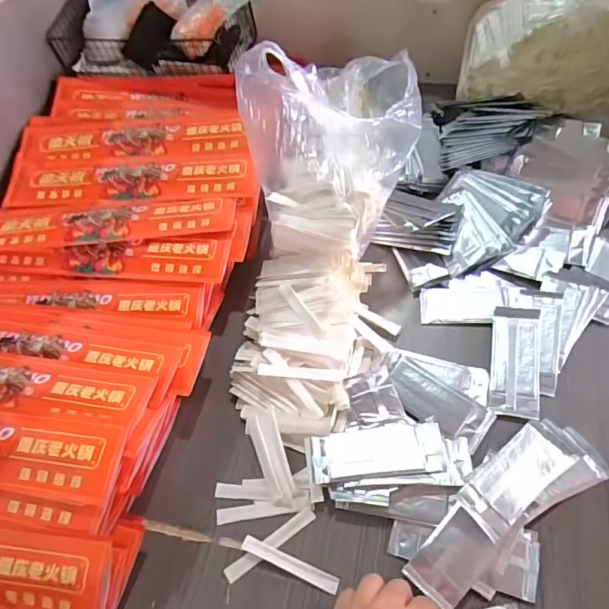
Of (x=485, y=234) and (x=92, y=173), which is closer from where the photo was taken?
(x=485, y=234)

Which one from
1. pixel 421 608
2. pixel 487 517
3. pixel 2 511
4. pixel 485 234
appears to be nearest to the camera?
pixel 421 608

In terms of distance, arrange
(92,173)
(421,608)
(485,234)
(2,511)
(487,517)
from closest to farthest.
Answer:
(421,608) < (487,517) < (2,511) < (485,234) < (92,173)

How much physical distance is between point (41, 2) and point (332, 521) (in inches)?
30.83

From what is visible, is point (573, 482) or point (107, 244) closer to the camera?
point (573, 482)

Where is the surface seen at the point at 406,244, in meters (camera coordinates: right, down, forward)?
(0.132, -0.075, 0.595)

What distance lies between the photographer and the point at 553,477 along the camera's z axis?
40.4 centimetres

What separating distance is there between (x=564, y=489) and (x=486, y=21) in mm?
628

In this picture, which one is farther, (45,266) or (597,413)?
(45,266)

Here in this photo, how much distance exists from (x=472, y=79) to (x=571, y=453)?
1.786 feet

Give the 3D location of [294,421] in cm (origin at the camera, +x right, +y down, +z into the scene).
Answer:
(-0.9, 12.0, 46.7)

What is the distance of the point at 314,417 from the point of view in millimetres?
467

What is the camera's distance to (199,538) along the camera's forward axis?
0.42 m

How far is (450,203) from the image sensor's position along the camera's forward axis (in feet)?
1.98

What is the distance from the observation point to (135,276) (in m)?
0.56

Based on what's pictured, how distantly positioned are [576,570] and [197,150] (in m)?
0.62

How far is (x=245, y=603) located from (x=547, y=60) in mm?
759

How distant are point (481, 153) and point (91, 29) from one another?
0.61 metres

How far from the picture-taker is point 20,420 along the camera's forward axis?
457mm

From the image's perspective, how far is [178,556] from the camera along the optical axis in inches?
16.29

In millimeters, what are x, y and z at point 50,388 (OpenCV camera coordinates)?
(-252, 86, 478)

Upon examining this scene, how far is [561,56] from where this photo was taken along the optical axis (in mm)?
651
